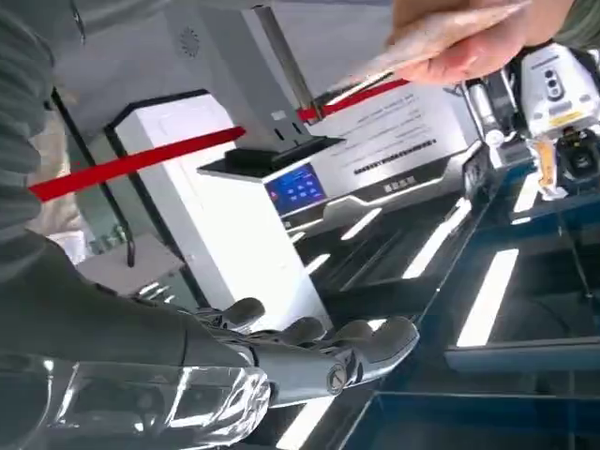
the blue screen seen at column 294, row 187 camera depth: 798.4 cm
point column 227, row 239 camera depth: 351.8 cm
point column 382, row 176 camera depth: 763.7 cm
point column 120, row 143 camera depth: 356.1 cm
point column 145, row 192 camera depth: 361.8 cm
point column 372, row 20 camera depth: 418.1 cm
